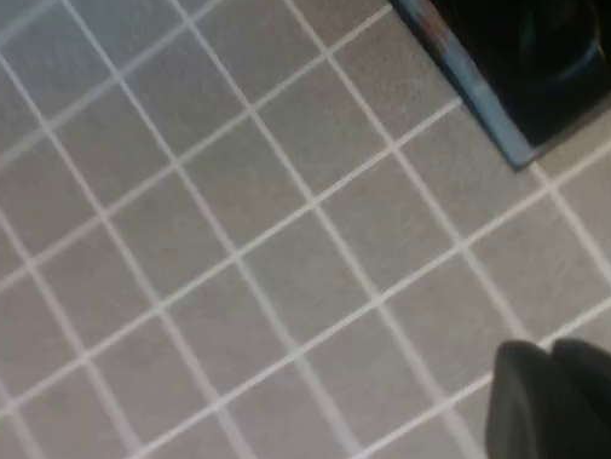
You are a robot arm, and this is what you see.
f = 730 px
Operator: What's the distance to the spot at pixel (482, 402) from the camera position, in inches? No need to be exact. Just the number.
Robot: 11
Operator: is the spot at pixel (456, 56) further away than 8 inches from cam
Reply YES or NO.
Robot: YES
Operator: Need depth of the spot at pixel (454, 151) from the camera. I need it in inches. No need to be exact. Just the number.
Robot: 12
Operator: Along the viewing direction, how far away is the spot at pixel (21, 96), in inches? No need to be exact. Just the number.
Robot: 12
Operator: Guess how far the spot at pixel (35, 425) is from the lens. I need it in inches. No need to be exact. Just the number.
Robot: 12
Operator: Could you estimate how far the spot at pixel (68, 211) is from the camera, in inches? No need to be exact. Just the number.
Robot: 12
